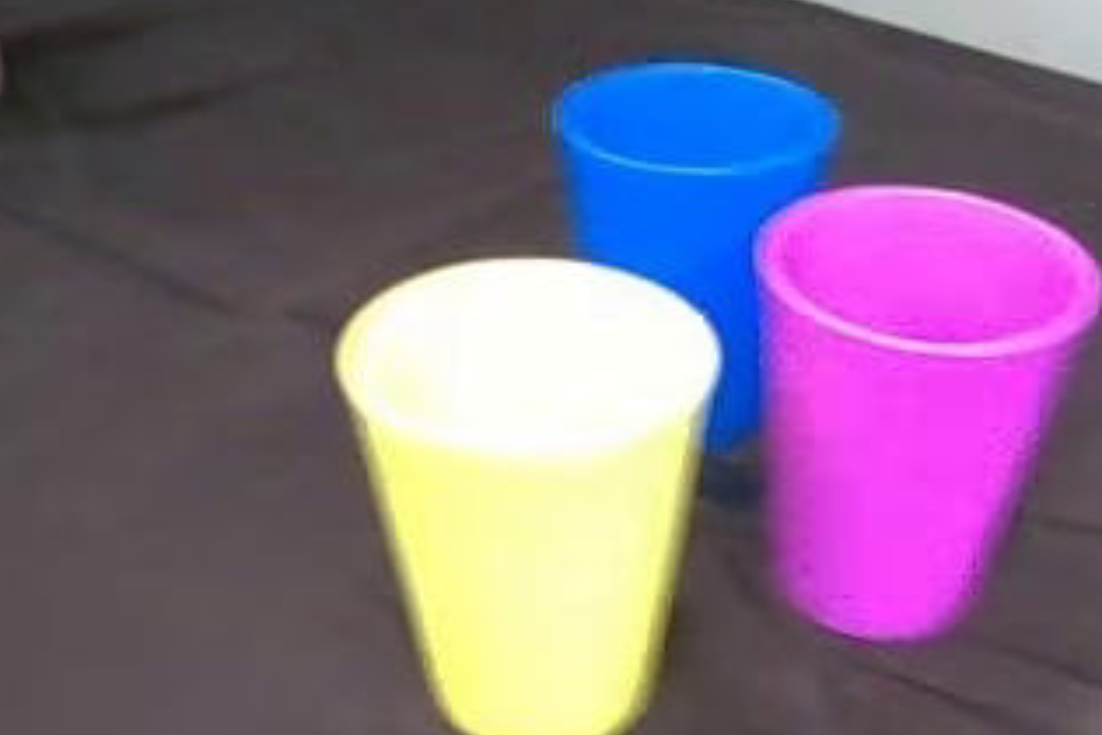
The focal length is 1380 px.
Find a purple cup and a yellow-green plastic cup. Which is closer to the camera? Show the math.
Purple cup: at (928, 313), depth ≈ 30.4 cm
Yellow-green plastic cup: at (526, 397), depth ≈ 26.8 cm
Depths: 26.8 < 30.4
Answer: yellow-green plastic cup
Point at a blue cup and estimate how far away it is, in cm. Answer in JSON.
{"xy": [673, 134], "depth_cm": 35.6}
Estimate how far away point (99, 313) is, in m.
0.41
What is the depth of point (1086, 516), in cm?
34.0
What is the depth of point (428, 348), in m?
0.26
